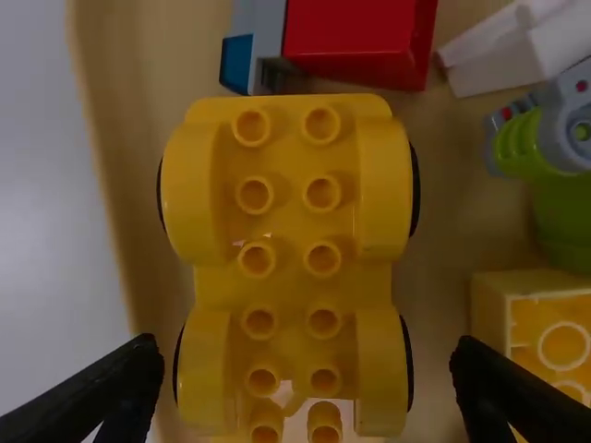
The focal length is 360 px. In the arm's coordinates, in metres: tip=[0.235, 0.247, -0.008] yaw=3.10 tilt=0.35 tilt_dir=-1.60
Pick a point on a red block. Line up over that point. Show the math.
Red block: pixel (364, 41)
Spot straight below the gripper: (305, 355)
Error right in the picture ≈ 0.013 m
Error up in the picture ≈ 0.076 m
Picture right, in the arm's axes = (cos(yaw), sin(yaw)) = (cos(3.10), sin(3.10)) = (-0.999, 0.042)
Picture up, in the arm's axes = (-sin(yaw), cos(yaw)) = (-0.042, -0.999)
Move = error right · picture right + error up · picture up = 0.013 · (-0.999, 0.042) + 0.076 · (-0.042, -0.999) = (-0.016, -0.075) m
Target = tip + move = (0.235, 0.247) + (-0.016, -0.075) = (0.219, 0.172) m
Length of the move = √((-0.016)² + (-0.075)²) = 0.077 m
Lined up to begin with (within 0.02 m)? 0.077 ≥ 0.02, so no
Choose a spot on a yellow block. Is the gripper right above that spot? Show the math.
Yellow block: pixel (286, 191)
Spot straight below the gripper: (305, 355)
Error right in the picture ≈ -0.005 m
Error up in the picture ≈ 0.044 m
Picture right, in the arm's axes = (cos(yaw), sin(yaw)) = (cos(3.10), sin(3.10)) = (-0.999, 0.042)
Picture up, in the arm's axes = (-sin(yaw), cos(yaw)) = (-0.042, -0.999)
Move = error right · picture right + error up · picture up = -0.005 · (-0.999, 0.042) + 0.044 · (-0.042, -0.999) = (0.003, -0.044) m
Target = tip + move = (0.235, 0.247) + (0.003, -0.044) = (0.238, 0.203) m
Length of the move = √(0.003² + (-0.044)²) = 0.044 m
Lined up (within 0.02 m)? 0.044 ≥ 0.02, so no
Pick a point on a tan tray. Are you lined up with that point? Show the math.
Tan tray: pixel (146, 54)
Spot straight below the gripper: (305, 355)
Error right in the picture ≈ -0.048 m
Error up in the picture ≈ 0.084 m
Picture right, in the arm's axes = (cos(yaw), sin(yaw)) = (cos(3.10), sin(3.10)) = (-0.999, 0.042)
Picture up, in the arm's axes = (-sin(yaw), cos(yaw)) = (-0.042, -0.999)
Move = error right · picture right + error up · picture up = -0.048 · (-0.999, 0.042) + 0.084 · (-0.042, -0.999) = (0.044, -0.086) m
Target = tip + move = (0.235, 0.247) + (0.044, -0.086) = (0.279, 0.161) m
Length of the move = √(0.044² + (-0.086)²) = 0.097 m
Lined up (within 0.02 m)? 0.097 ≥ 0.02, so no
